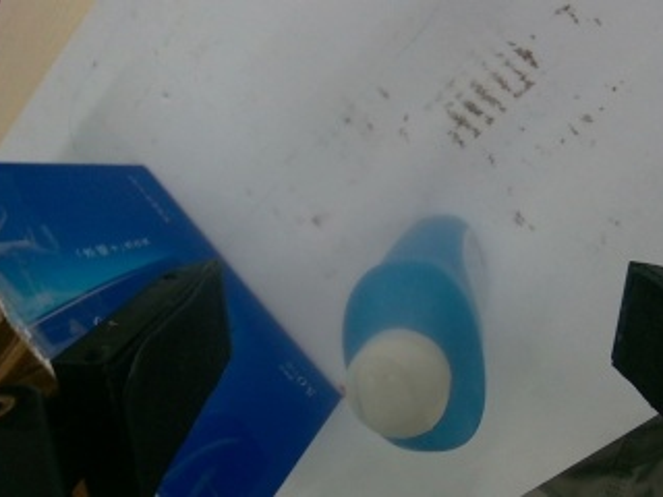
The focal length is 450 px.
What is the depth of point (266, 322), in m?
0.343
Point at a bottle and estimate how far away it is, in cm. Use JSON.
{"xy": [419, 334], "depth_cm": 14.4}
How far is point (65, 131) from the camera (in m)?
0.374
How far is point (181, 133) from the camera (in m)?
0.349
